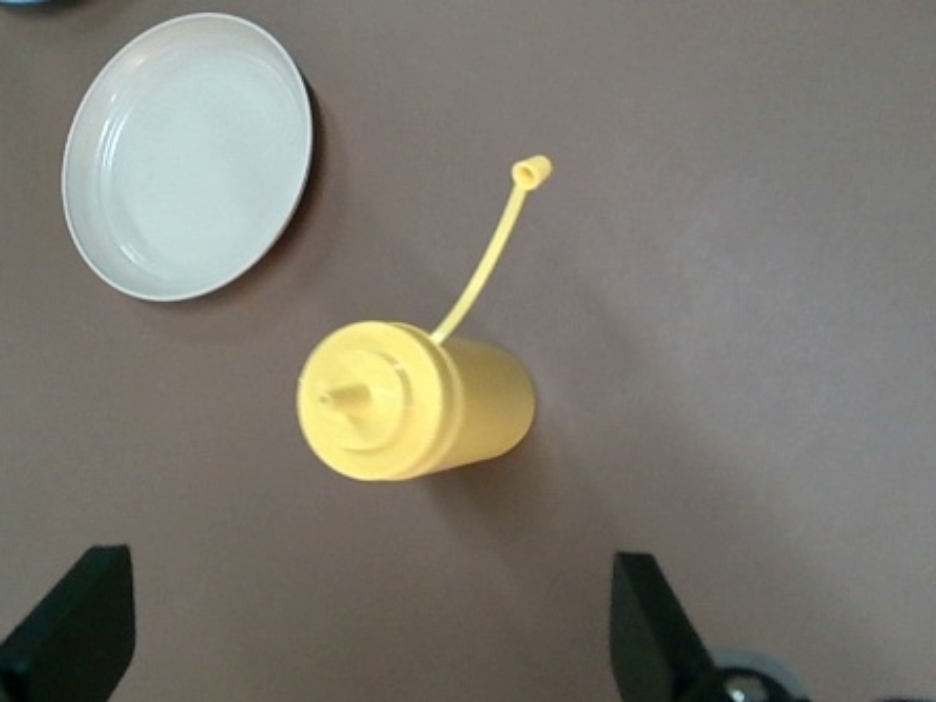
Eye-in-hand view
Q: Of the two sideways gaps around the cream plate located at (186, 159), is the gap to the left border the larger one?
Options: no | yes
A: no
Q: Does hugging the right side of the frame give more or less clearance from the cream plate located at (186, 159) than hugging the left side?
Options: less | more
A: more
